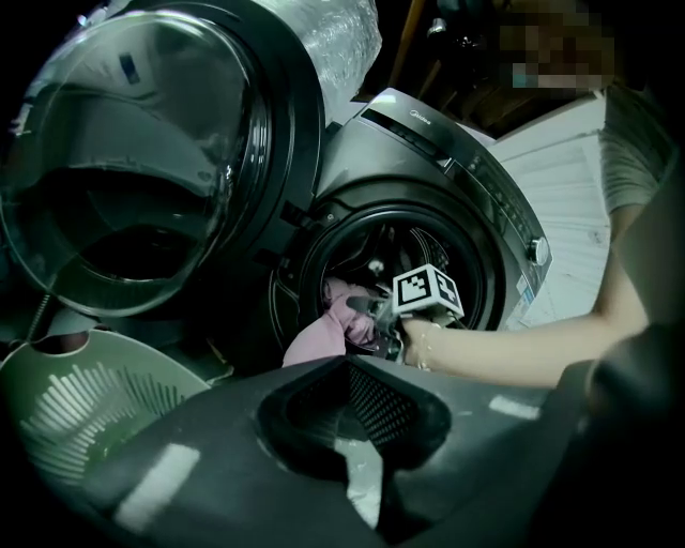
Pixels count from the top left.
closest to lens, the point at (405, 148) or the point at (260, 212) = The point at (260, 212)
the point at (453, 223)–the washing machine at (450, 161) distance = 0.115 meters
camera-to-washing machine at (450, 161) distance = 0.222 meters
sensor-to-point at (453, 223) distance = 0.251 meters
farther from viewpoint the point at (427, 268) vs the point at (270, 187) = The point at (427, 268)
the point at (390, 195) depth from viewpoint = 0.254 meters
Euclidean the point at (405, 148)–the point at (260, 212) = 0.260 meters
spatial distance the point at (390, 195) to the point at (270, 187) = 0.190 meters
